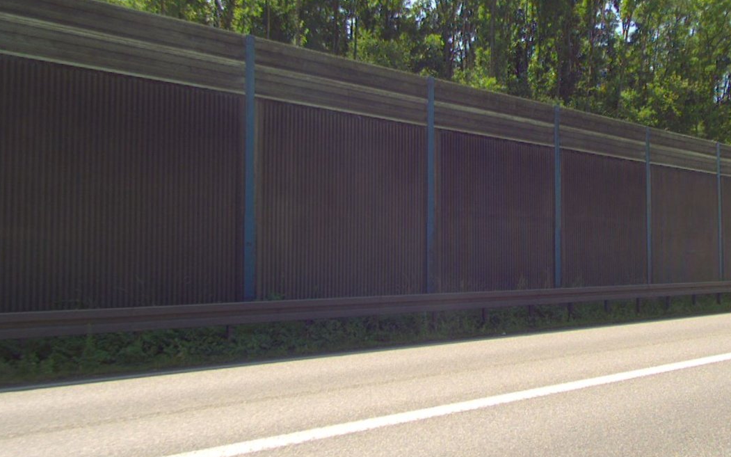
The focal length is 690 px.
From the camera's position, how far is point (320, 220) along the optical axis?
41.9ft

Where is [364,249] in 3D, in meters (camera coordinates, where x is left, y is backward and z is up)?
(0.00, -13.24, -0.38)

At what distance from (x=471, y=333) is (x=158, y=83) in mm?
6626

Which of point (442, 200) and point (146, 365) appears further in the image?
point (442, 200)

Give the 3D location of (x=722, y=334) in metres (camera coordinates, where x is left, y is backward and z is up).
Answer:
(-6.51, -11.94, -1.86)

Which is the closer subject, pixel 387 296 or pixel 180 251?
pixel 180 251

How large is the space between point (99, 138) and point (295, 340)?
13.3 feet

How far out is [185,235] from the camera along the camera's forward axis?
1132cm

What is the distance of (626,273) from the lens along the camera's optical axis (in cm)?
1785

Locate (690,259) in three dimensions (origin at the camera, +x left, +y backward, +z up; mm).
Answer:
(-9692, -19671, -889)

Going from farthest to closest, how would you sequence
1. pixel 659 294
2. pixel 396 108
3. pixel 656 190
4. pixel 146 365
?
pixel 656 190 > pixel 659 294 > pixel 396 108 > pixel 146 365

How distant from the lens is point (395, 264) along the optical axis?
536 inches

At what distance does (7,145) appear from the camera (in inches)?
395

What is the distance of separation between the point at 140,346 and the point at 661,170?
49.3 feet

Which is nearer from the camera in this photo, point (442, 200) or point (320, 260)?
point (320, 260)

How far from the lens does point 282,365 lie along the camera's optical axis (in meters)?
9.20

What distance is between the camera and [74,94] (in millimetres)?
10539

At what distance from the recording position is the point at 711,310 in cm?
1681

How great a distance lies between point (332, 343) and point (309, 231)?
237 centimetres

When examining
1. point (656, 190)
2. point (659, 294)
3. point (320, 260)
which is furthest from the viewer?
point (656, 190)

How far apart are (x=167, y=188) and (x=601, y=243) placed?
11048 millimetres

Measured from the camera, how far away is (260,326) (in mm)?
10937

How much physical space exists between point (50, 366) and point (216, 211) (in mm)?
3522
